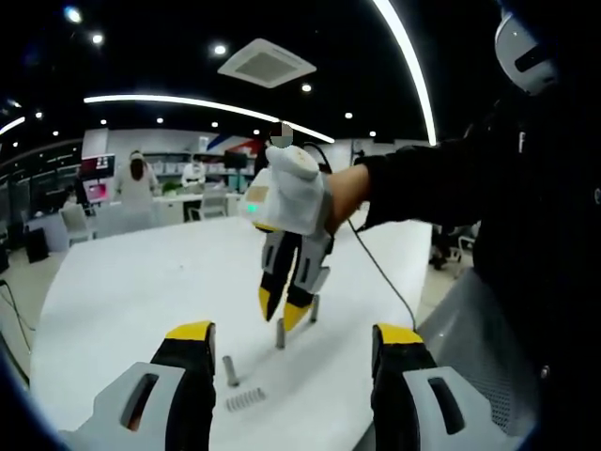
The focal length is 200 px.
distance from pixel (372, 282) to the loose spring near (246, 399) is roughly 44.5cm
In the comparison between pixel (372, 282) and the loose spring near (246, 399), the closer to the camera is the loose spring near (246, 399).
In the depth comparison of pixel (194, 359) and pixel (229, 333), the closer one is pixel (194, 359).
